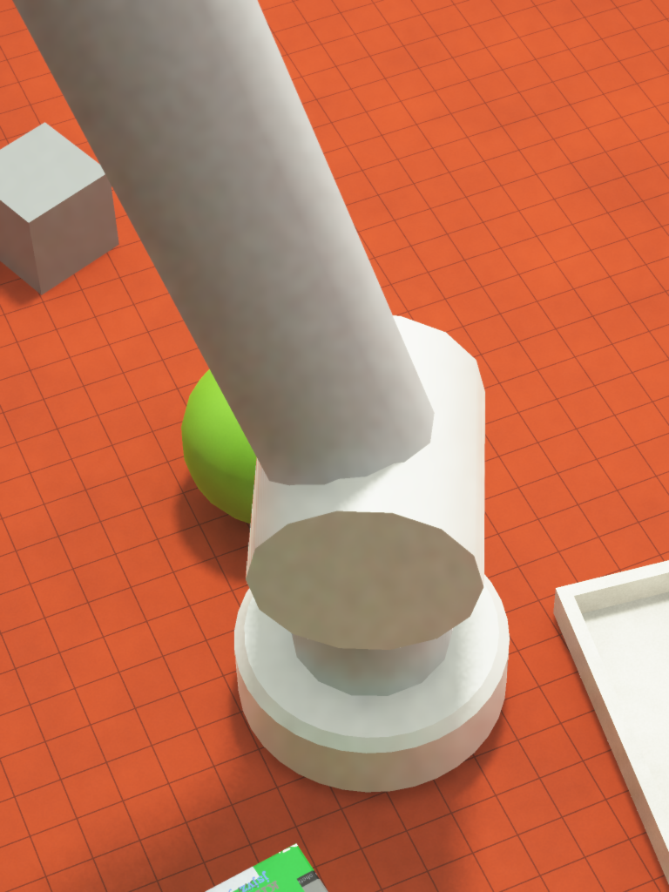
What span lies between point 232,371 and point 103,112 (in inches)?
4.26

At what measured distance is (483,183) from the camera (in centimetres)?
102.0

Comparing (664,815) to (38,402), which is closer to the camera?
(664,815)

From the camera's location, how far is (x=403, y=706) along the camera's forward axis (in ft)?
2.62

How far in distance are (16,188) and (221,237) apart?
0.36m

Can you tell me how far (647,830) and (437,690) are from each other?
9.1 cm

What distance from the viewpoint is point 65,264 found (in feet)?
3.22

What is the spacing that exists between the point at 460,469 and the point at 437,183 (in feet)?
1.05

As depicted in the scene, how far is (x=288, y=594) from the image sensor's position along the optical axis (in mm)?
733

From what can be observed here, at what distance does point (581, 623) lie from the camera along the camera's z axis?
0.84 metres

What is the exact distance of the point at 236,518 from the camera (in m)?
0.88

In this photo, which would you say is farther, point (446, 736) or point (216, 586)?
point (216, 586)

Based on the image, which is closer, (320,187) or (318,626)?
(320,187)

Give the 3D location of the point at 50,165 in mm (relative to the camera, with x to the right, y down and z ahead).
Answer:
(-124, -123, 968)

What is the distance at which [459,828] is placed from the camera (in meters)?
0.81

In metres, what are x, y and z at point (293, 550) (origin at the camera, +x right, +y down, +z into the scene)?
(-0.013, 0.034, 0.714)

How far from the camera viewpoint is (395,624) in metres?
0.74
